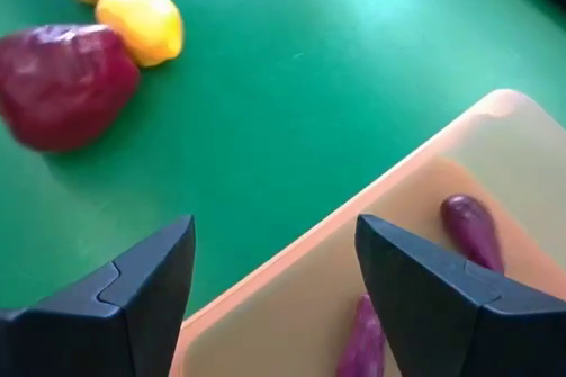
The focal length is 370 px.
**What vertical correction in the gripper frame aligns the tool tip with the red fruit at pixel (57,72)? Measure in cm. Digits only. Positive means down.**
-3.8

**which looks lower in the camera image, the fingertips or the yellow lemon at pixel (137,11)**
the fingertips

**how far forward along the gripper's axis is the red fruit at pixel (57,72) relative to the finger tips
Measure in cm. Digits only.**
11.8

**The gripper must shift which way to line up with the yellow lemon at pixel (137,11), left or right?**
left

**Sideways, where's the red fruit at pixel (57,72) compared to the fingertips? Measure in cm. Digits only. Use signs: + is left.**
12.2

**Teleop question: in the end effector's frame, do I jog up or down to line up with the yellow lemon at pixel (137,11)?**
up

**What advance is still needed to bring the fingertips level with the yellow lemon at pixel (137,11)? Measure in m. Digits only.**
0.172

